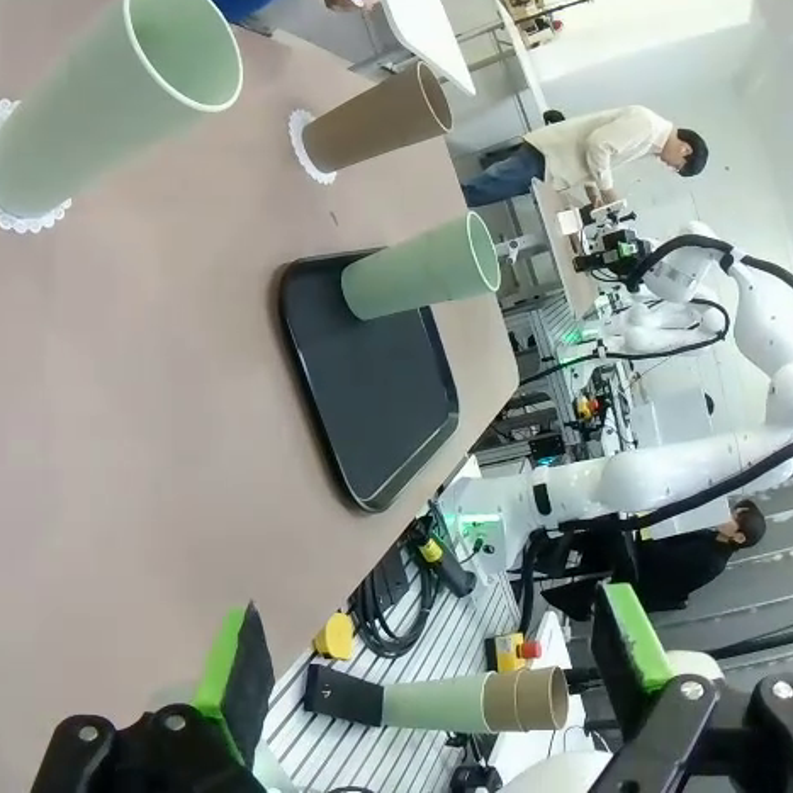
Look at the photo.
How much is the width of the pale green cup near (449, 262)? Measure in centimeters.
7.1cm

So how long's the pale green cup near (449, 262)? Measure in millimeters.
170mm

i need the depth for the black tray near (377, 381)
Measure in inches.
27.1in

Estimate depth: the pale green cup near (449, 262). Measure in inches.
23.5in

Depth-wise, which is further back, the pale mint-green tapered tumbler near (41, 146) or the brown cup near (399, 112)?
the brown cup

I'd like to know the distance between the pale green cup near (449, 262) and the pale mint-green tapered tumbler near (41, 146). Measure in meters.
0.404m

